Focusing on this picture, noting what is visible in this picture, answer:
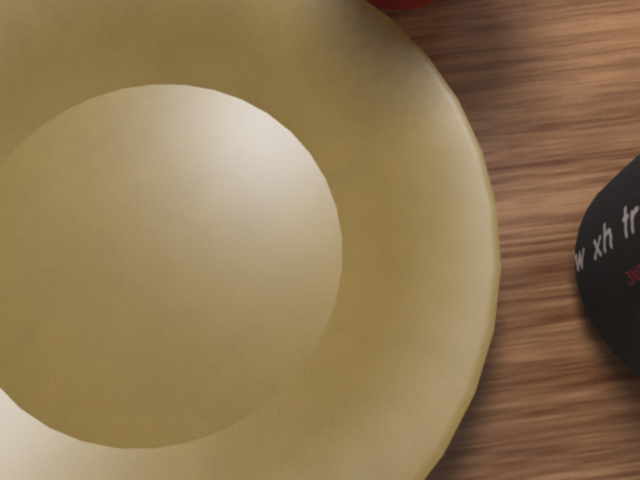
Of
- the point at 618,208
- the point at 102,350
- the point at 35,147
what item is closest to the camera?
the point at 618,208

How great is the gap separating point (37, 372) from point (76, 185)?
0.061m

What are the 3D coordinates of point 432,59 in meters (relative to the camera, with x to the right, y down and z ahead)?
(0.041, -0.065, 0.241)

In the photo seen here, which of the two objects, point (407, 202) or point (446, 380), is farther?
point (407, 202)

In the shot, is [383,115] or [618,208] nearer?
[618,208]

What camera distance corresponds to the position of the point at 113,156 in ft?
0.736

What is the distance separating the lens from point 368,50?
0.722ft

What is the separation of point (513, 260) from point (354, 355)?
6.2cm

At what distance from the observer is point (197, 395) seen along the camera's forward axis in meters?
0.200

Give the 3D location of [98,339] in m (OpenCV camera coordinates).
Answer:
(-0.068, 0.031, 0.205)

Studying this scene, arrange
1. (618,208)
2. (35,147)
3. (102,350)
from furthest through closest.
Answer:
(35,147) → (102,350) → (618,208)

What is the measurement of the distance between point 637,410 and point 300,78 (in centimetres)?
15.1

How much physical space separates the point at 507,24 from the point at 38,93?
0.553 ft

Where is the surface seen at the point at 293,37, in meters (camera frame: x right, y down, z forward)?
(-0.009, -0.069, 0.227)

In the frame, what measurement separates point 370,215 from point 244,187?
0.141ft

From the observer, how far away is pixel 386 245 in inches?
8.26

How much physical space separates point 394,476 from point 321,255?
71 millimetres

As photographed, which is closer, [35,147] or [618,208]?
[618,208]

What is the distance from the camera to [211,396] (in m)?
0.200

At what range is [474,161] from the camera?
0.667 feet

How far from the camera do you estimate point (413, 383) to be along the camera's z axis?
0.619 feet

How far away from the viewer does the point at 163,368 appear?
203mm

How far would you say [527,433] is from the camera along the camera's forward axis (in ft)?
0.661
